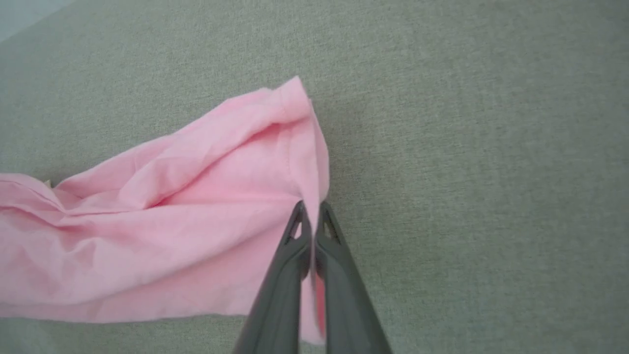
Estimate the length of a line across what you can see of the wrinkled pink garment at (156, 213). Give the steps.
Real size ≈ 12.4 cm
Endpoints: (135, 147), (190, 315)
Apparent size = √((190 − 135)² + (315 − 147)²) = 177 px
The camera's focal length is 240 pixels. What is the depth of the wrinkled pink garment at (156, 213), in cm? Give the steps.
Distance from the camera = focal length × real size / apparent size = 240 × 12.4 / 177 = 16.8 cm
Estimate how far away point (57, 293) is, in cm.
16.2
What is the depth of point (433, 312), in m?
0.131
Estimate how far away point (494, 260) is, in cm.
12.9
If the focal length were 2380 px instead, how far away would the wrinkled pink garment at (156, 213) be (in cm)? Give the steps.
Distance from the camera = focal length × real size / apparent size = 2380 × 12.4 / 177 = 166.7 cm
